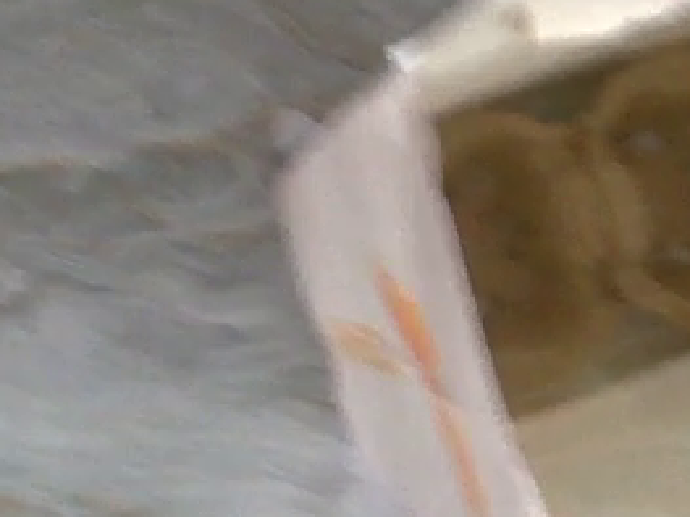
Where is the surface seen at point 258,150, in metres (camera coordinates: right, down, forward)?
(-0.036, -0.044, 0.419)

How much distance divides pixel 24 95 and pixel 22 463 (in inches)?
5.80

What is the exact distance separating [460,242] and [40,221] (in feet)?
0.56

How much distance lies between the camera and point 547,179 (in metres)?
0.38

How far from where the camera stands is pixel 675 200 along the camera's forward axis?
43.7 centimetres

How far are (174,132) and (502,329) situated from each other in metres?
0.15

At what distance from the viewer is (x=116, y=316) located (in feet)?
1.34

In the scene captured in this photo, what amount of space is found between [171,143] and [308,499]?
0.15 metres

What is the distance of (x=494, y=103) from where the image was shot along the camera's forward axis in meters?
0.39

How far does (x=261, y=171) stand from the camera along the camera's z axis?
16.50 inches

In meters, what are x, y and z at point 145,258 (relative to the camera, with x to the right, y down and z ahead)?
(-0.081, 0.000, 0.412)

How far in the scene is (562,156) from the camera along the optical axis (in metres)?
0.38

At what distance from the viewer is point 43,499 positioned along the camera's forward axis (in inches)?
15.93

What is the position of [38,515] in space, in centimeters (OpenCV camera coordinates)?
(-12.2, 10.2, 40.4)

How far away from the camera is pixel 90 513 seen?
1.335ft

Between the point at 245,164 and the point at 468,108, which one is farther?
the point at 245,164

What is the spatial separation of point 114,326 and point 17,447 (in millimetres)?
61

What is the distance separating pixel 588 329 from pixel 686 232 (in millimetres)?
84

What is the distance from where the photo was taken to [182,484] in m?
0.41
